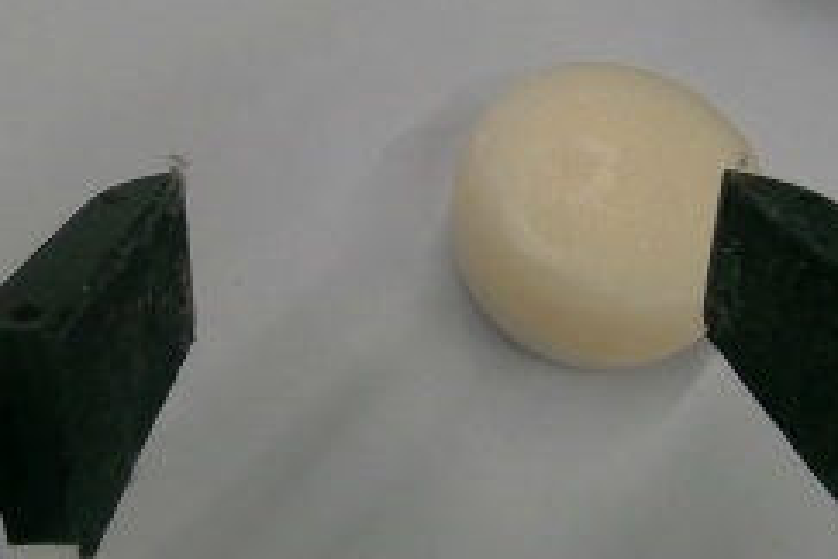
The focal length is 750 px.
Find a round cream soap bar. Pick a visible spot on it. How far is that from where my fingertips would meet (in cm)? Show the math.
Where the fingertips would meet: pixel (436, 226), depth: about 11.4 cm
Round cream soap bar: pixel (601, 150), depth: about 15.8 cm
Ahead = object depth - fingertip depth = 15.8 - 11.4 = 4.4 cm
Right of the fingertips: about 3.9 cm
Down from the fingertips: about -1.3 cm
Distance = sqrt(ahead^2 + right^2 + down^2) = sqrt(4.4^2 + 3.9^2 + (-1.3)^2) = 6.0 cm
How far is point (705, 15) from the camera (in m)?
0.230
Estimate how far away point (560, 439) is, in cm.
15.9
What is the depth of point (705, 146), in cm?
15.9
